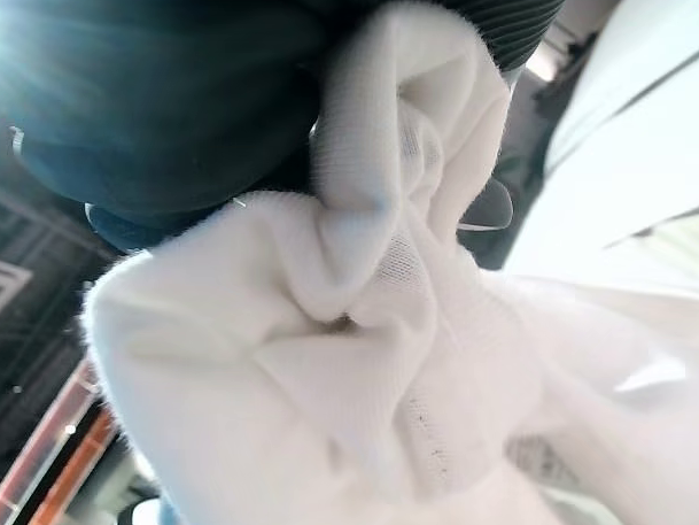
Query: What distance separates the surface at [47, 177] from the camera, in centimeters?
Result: 5.9cm
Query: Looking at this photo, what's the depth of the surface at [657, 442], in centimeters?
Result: 14.0cm
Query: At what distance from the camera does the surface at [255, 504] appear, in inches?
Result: 2.7in
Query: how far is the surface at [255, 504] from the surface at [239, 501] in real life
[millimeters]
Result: 3mm
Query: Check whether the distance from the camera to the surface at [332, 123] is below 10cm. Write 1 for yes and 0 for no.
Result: 1
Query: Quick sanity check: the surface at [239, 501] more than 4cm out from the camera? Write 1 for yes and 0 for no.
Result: 1
